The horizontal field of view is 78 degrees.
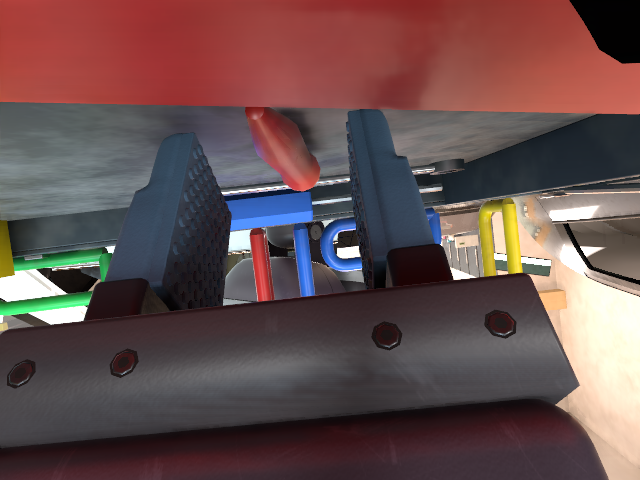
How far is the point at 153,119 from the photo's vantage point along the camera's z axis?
0.359 ft

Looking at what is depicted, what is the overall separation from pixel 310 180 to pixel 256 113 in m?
0.091

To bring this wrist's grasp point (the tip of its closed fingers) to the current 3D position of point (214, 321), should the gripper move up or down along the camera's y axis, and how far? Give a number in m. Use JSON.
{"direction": "down", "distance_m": 0.037}

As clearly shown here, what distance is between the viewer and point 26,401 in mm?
63

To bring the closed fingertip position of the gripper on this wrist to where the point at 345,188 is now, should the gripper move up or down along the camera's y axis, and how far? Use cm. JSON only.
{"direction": "up", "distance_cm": 2.2}

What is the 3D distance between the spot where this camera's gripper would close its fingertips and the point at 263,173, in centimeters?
11.0

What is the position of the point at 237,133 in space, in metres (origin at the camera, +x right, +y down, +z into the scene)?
(-0.028, -0.036, 0.135)

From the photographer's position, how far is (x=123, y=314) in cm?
7.7

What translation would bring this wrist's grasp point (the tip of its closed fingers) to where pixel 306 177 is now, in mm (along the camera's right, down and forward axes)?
(7, -2, 30)

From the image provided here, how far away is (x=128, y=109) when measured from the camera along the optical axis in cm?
9.9

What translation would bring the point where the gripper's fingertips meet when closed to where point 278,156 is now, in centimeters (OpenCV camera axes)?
(0.1, 0.0, -2.2)

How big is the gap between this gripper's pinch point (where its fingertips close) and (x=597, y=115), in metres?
0.146

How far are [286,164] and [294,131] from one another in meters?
0.013

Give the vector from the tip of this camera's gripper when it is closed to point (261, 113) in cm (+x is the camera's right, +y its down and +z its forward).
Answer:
(0.0, -0.3, -4.6)

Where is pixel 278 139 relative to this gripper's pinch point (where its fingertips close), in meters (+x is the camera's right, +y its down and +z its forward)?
(0.002, -0.002, -0.032)

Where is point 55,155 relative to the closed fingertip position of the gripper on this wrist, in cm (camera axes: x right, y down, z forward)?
(-7.8, -0.6, 0.7)

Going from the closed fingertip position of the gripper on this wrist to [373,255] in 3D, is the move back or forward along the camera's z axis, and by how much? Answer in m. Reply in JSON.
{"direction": "back", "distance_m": 0.047}

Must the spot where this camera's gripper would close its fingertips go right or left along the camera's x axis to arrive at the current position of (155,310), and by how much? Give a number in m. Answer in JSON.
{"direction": "left", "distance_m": 0.023}

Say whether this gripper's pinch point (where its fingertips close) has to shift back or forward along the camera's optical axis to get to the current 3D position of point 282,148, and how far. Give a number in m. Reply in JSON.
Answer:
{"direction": "back", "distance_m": 0.026}
